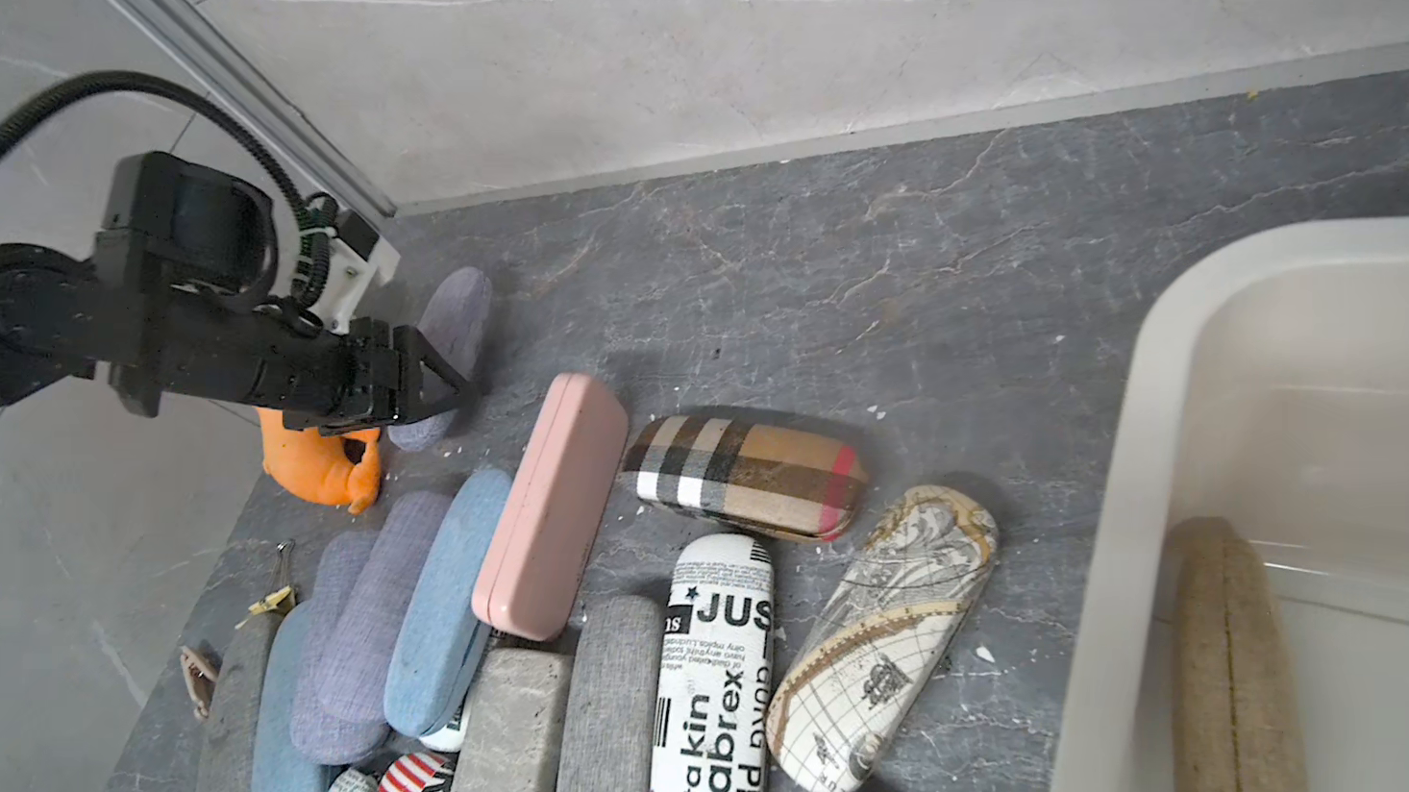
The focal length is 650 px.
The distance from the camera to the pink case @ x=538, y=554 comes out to 0.40 m.
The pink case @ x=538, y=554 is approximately 0.06 m in width.
